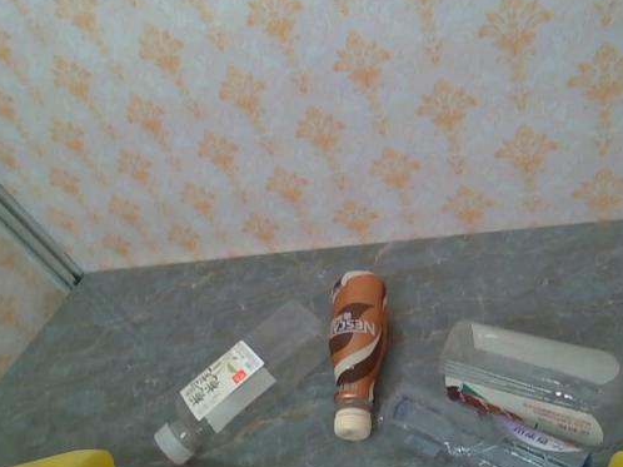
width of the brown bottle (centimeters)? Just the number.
5.0
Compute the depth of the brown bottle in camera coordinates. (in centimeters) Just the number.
45.3
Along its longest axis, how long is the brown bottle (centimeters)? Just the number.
16.7
